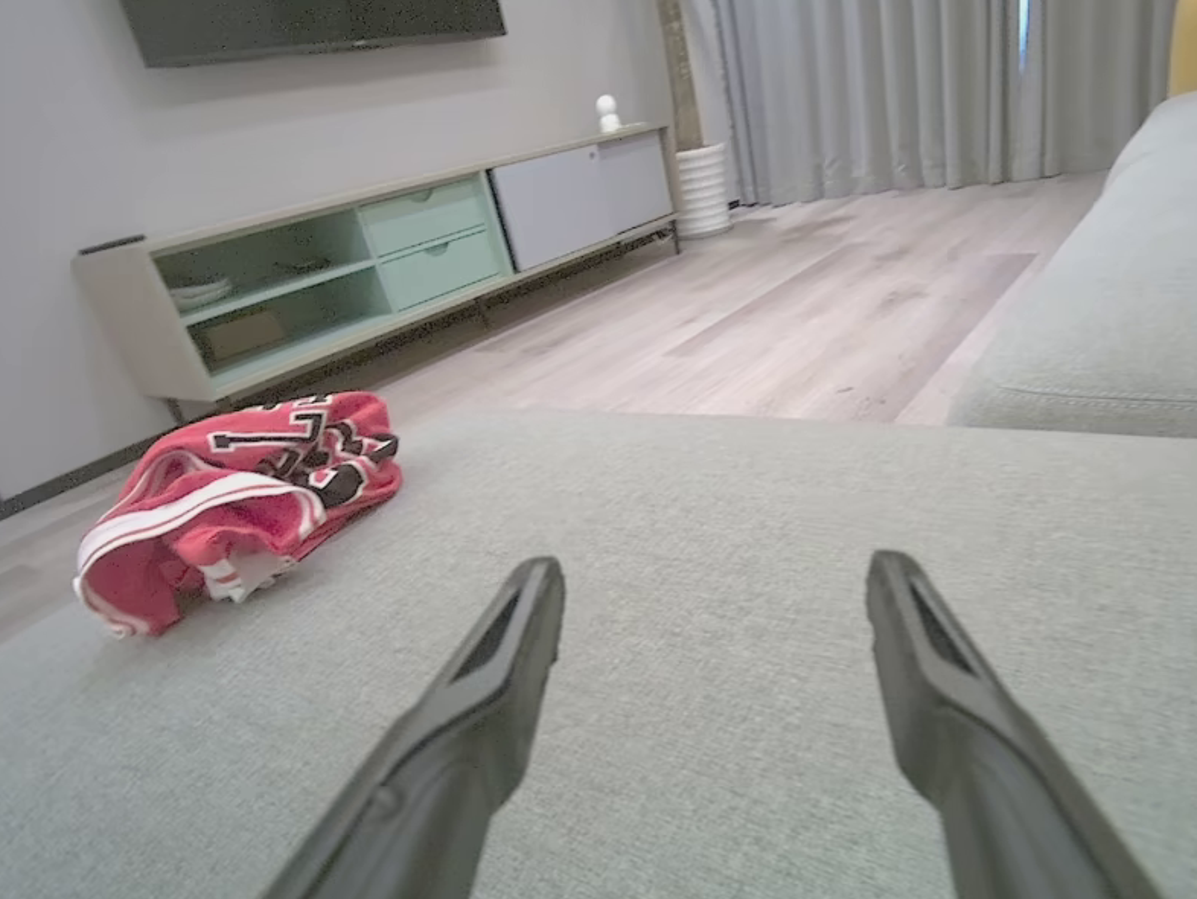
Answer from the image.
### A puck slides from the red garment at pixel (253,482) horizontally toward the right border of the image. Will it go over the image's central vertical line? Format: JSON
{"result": "yes"}

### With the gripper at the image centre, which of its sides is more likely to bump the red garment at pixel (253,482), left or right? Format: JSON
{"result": "left"}

